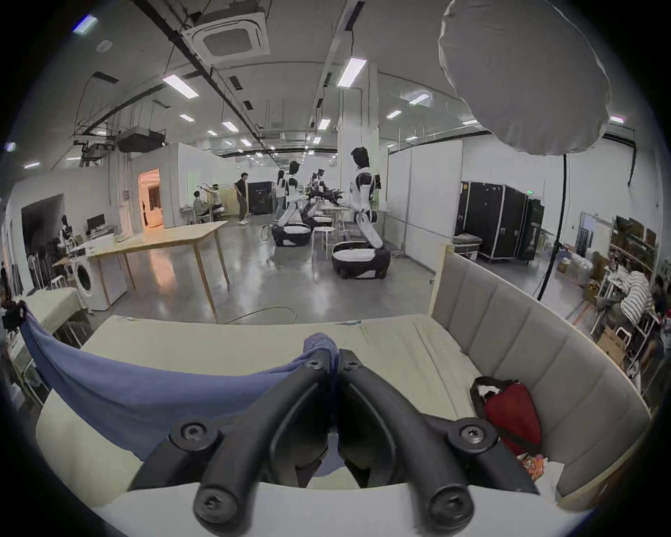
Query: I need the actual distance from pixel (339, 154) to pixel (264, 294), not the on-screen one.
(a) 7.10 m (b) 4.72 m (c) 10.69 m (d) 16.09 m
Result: (b)
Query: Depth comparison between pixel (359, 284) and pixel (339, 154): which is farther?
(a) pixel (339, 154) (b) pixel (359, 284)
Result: (a)
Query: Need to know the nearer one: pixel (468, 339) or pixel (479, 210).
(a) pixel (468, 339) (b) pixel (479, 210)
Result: (a)
